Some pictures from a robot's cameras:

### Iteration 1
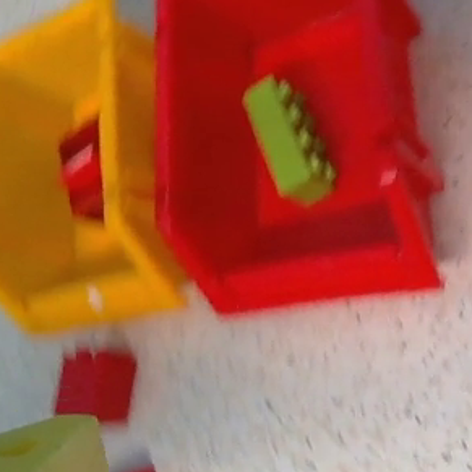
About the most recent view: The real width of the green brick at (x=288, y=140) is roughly 2.9 cm.

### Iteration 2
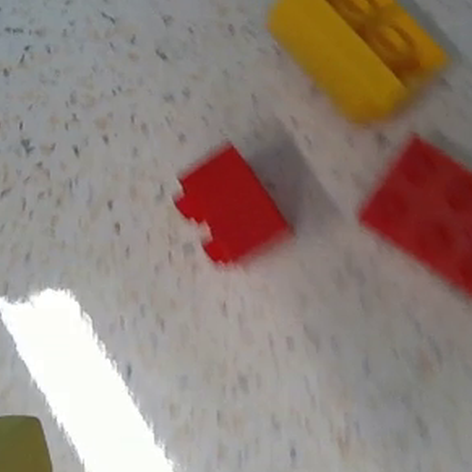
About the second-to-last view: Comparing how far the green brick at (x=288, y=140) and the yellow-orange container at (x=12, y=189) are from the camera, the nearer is the green brick.
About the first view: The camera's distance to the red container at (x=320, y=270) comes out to 29.4 cm.
